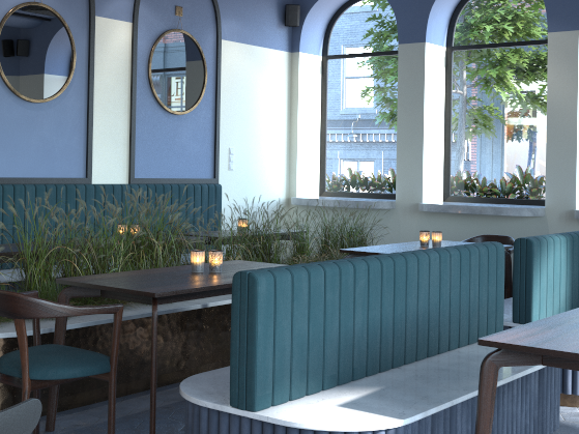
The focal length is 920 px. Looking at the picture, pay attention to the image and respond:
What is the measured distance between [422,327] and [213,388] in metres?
1.14

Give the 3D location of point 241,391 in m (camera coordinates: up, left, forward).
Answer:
(-0.63, 0.17, 3.37)

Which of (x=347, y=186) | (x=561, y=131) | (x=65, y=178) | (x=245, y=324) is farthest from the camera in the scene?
(x=347, y=186)

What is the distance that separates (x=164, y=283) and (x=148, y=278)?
215 millimetres

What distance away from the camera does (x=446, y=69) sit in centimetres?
1004

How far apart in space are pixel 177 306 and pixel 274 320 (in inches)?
90.8

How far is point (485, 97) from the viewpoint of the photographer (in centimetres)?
981

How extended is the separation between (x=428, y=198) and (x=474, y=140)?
31.6 inches

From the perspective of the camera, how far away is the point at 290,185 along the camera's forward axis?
422 inches

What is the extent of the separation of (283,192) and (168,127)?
2.06 m

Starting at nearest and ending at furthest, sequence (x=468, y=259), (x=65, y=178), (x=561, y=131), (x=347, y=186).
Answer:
(x=468, y=259) < (x=65, y=178) < (x=561, y=131) < (x=347, y=186)

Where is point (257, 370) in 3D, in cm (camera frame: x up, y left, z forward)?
(-55, 12, 333)

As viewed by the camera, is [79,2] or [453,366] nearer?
[453,366]

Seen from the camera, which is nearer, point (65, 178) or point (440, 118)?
point (65, 178)

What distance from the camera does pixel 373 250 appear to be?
6657 mm

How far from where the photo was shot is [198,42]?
9277 millimetres

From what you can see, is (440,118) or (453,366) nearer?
(453,366)

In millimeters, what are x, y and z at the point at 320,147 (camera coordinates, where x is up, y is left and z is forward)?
(834, -370, 11024)

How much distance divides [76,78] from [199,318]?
10.5 ft

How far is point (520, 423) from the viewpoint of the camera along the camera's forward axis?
4.28m

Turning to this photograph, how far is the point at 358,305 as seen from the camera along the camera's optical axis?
3875mm

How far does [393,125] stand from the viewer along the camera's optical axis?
10.5 meters

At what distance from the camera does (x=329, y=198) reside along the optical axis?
10.4 metres
